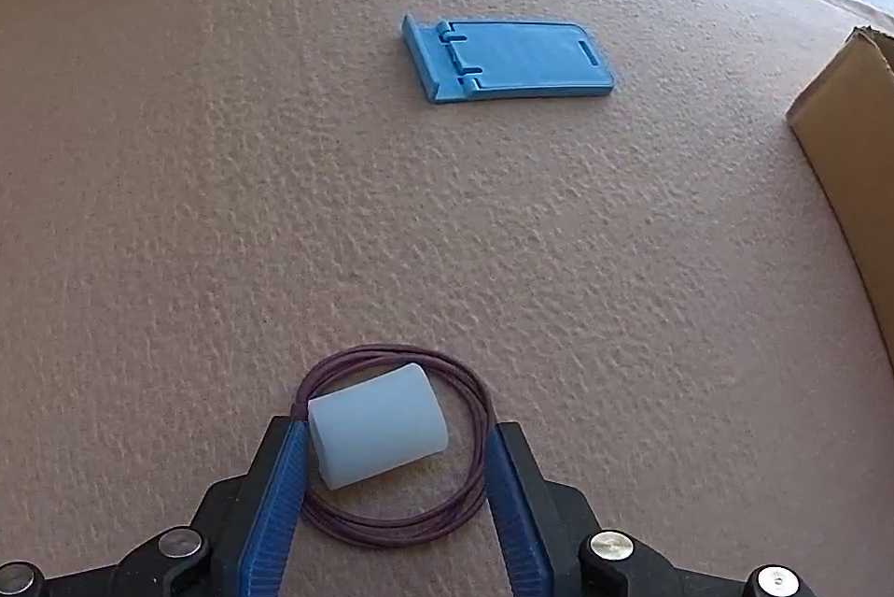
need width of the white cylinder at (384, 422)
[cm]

Just about 2.1 centimeters.

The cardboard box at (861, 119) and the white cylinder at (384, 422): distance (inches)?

The distance is about 8.8 inches.

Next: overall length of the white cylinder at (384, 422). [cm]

Approximately 2.9 centimeters.

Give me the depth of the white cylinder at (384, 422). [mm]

The white cylinder at (384, 422) sits about 126 millimeters away.

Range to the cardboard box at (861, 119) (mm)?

173 millimeters.

